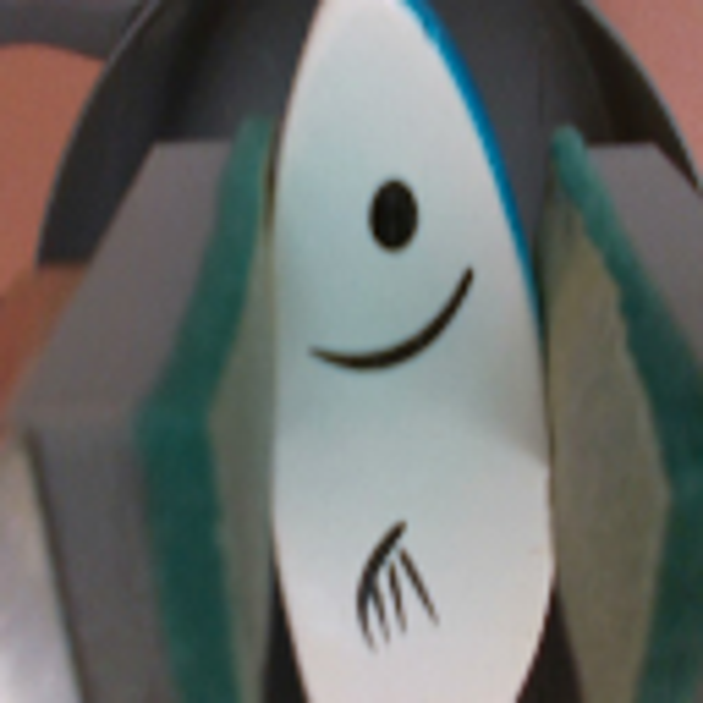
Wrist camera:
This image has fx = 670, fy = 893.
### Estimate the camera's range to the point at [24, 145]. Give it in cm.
Roughly 17.8 cm from the viewpoint.

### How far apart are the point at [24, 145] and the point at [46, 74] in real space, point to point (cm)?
About 1.6 cm.

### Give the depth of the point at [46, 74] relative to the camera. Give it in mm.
Roughly 174 mm from the viewpoint.

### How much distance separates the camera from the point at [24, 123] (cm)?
17.7 cm.

